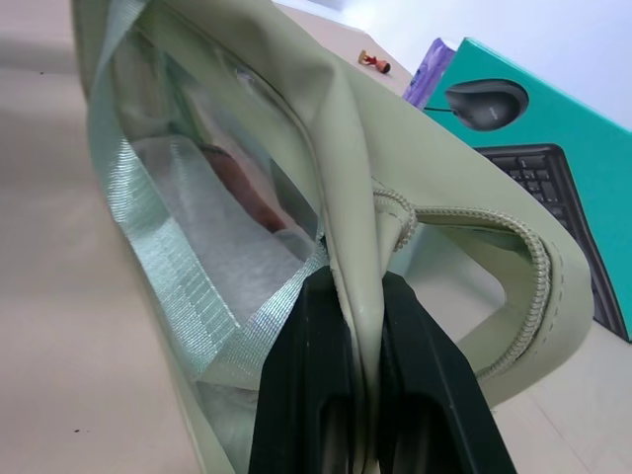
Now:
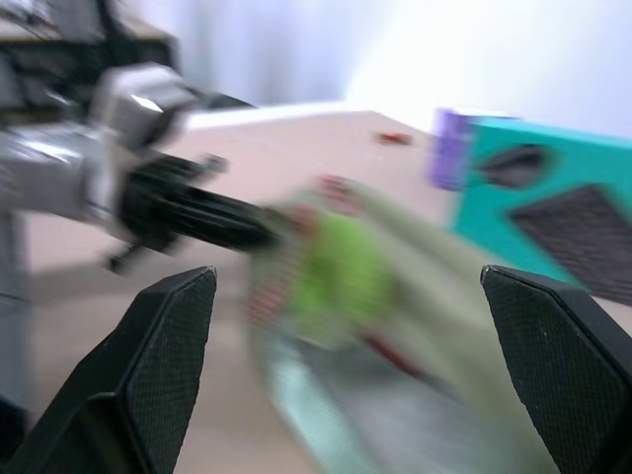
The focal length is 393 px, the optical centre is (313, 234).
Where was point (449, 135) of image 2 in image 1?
[428, 67]
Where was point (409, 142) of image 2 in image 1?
[387, 72]
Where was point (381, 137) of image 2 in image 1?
[362, 55]
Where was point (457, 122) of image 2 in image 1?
[441, 55]
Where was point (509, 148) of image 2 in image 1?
[484, 78]
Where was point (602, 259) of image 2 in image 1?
hidden
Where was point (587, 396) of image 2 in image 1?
on the gripper
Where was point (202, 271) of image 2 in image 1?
on the gripper
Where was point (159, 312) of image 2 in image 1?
on the gripper
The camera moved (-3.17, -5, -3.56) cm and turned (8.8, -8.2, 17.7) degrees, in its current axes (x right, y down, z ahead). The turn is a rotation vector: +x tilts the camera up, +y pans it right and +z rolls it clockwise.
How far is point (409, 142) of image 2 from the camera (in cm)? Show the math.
Same point in image 1: (387, 72)
Lens distortion: small
With the camera's turn undone = (387, 72) rotated by (-8.8, 8.2, -17.7) degrees = (397, 112)
Shift in y = 112 - 142 = -30 px
Pixels from centre = 112 - 234 = -122 px
Depth = (focal length * move down - pixels from centre * move ahead) / shift = (393 * (-5) - (-122) * (-3.56)) / (-30) = (-1965 - 434.32) / (-30) = -2399.32 / (-30) = 80.0 cm
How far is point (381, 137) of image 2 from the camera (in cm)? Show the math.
Same point in image 1: (362, 55)
Lens distortion: small
With the camera's turn undone = (362, 55) rotated by (-8.8, 8.2, -17.7) degrees = (369, 106)
Shift in y = 106 - 137 = -31 px
Pixels from centre = 106 - 234 = -128 px
Depth = (focal length * move down - pixels from centre * move ahead) / shift = (393 * (-5) - (-128) * (-3.56)) / (-31) = (-1965 - 455.68) / (-31) = -2420.68 / (-31) = 78.1 cm
